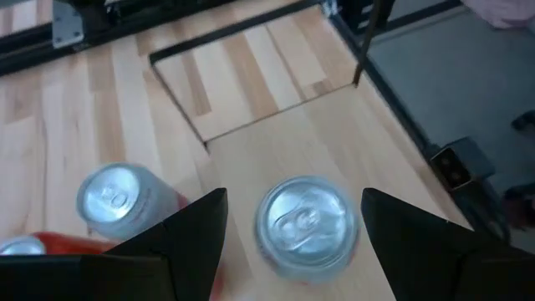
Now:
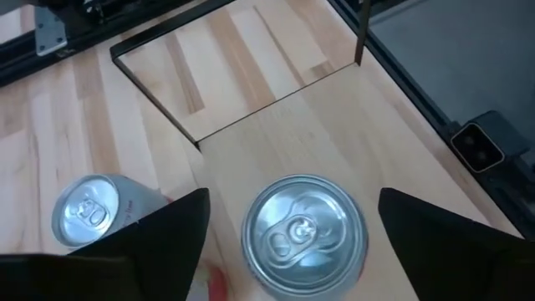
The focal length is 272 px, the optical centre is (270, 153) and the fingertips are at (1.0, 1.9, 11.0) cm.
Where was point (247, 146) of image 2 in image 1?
[252, 150]
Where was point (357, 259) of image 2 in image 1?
[349, 245]
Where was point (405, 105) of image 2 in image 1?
[395, 127]
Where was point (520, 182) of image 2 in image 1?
[485, 201]
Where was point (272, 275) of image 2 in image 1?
[282, 253]
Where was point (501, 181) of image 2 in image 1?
[471, 199]
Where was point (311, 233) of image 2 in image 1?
[314, 222]
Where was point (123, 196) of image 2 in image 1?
[143, 184]
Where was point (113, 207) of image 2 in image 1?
[134, 193]
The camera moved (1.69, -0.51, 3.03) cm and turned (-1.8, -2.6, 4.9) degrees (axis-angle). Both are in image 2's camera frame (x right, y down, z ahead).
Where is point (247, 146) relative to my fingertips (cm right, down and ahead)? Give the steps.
Same point in image 1: (252, 150)
Lens distortion: small
Without the rotation = (252, 150) rotated by (1.8, 2.6, -4.9) degrees = (264, 142)
Shift in x = 264 - 247 = 17 px
Pixels from centre = 264 - 270 = -6 px
Depth = (focal length * move right - pixels from centre * move ahead) / shift = (272 * 1.69 - (-6) * 3.03) / 17 = (459.68 - (-18.18)) / 17 = 477.86 / 17 = 28.1 cm
Right of the camera = (x - centre x) * depth / focal length = (247 - 270) * 28.1 / 272 = -2.4 cm
Down from the camera = (y - centre y) * depth / focal length = (146 - 153) * 28.1 / 272 = -0.7 cm
Offset = (right, down, depth) - fingertips = (-2.4, -0.7, 28.1) - (1.0, 1.9, 11.0) = (-3.4, -2.6, 17.1) cm
If I closed now, would that point be between the fingertips? no
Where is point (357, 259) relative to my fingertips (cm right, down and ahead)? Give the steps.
Same point in image 1: (349, 245)
Lens distortion: small
Without the rotation = (349, 245) rotated by (1.8, 2.6, -4.9) degrees = (369, 229)
Shift in y = 229 - 259 = -30 px
Pixels from centre = 229 - 153 = 76 px
Depth = (focal length * move down - pixels from centre * move ahead) / shift = (272 * (-0.51) - 76 * 3.03) / (-30) = (-138.72 - 230.28) / (-30) = -369 / (-30) = 12.3 cm
Right of the camera = (x - centre x) * depth / focal length = (357 - 270) * 12.3 / 272 = 3.9 cm
Down from the camera = (y - centre y) * depth / focal length = (259 - 153) * 12.3 / 272 = 4.8 cm
Offset = (right, down, depth) - fingertips = (3.9, 4.8, 12.3) - (1.0, 1.9, 11.0) = (2.9, 2.9, 1.3) cm
If I closed now, would that point be between the fingertips? no
